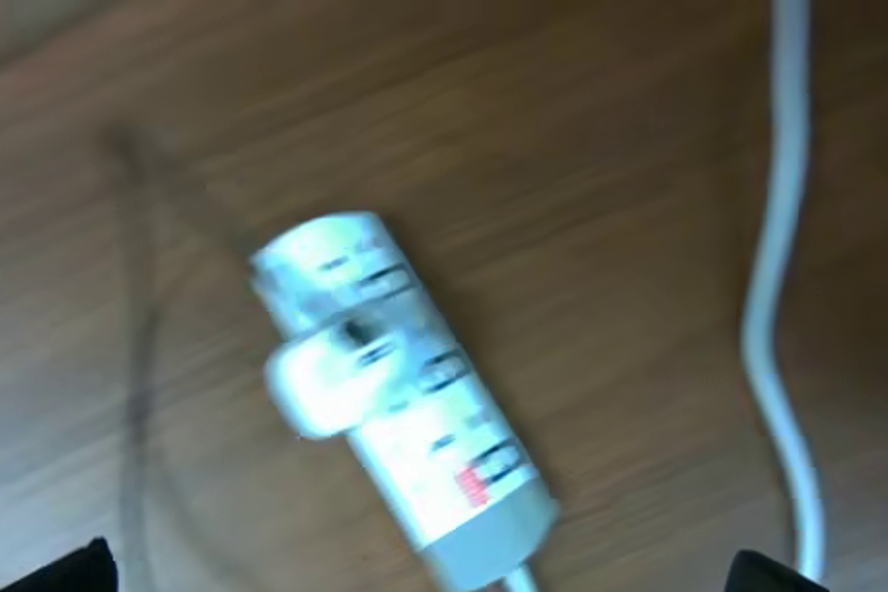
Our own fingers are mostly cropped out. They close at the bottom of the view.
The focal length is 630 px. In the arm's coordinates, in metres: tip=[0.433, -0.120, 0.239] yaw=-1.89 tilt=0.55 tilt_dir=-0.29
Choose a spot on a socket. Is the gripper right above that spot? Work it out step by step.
Socket: pixel (407, 441)
Going straight down, the gripper lands at: (429, 471)
Offset right in the picture ≈ -0.010 m
Offset up in the picture ≈ 0.015 m
Picture right, in the arm's axes = (cos(yaw), sin(yaw)) = (cos(-1.89), sin(-1.89)) = (-0.314, -0.949)
Picture up, in the arm's axes = (-sin(yaw), cos(yaw)) = (0.949, -0.314)
Move = offset right × picture right + offset up × picture up = -0.010 × (-0.314, -0.949) + 0.015 × (0.949, -0.314) = (0.017, 0.005) m
Target = tip + move = (0.433, -0.120) + (0.017, 0.005) = (0.450, -0.115) m
Length of the move = √(0.017² + 0.005²) = 0.018 m
Lined up (within 0.02 m)? 0.018 < 0.02, so yes
